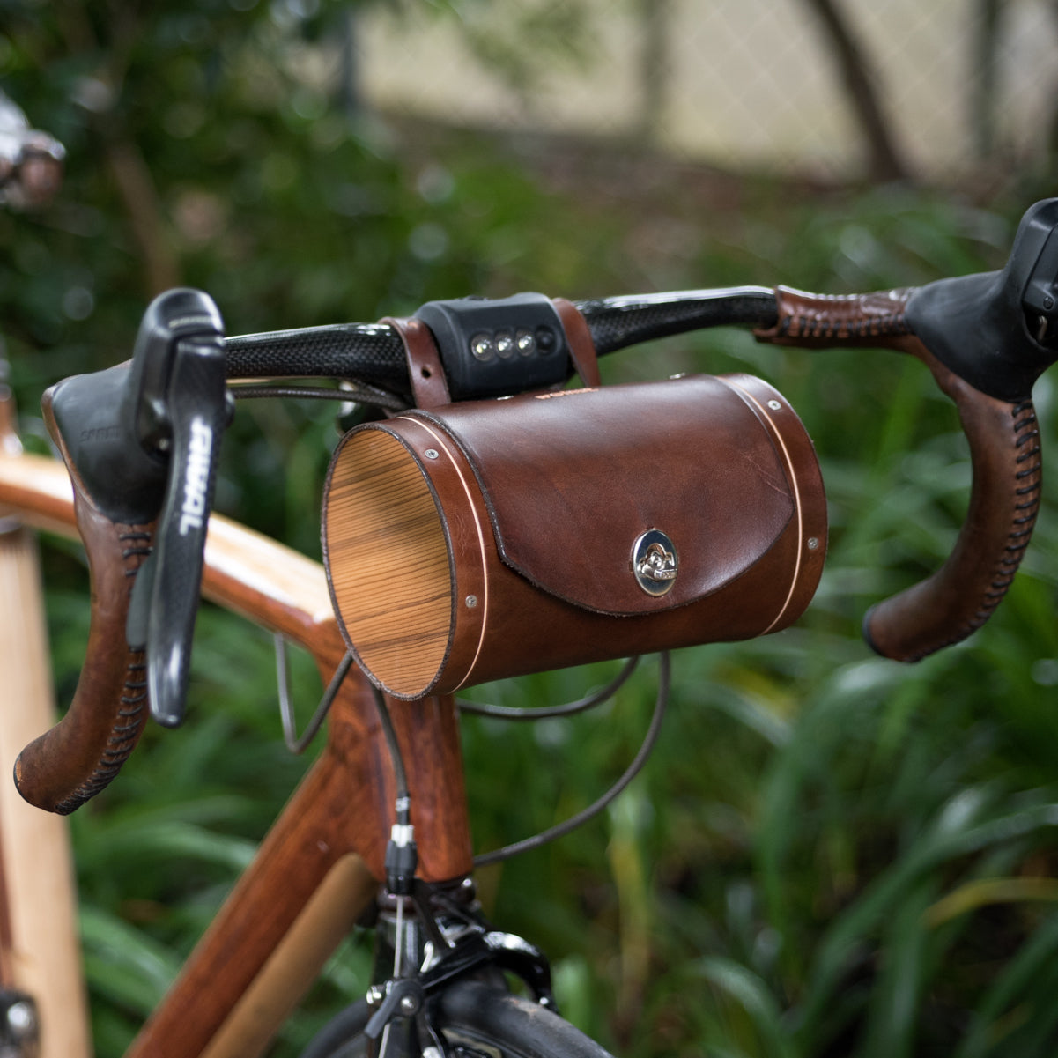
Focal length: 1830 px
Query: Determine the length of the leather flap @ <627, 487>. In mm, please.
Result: 156 mm.
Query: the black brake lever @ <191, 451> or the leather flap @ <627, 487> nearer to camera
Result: The black brake lever.
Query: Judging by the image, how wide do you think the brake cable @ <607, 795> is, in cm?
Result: 0.4 cm.
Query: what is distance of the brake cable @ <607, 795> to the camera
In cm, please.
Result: 86.1 cm.
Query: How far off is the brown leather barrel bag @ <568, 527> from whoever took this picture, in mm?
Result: 709 mm.
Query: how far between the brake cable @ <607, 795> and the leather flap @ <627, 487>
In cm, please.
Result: 19.8 cm.
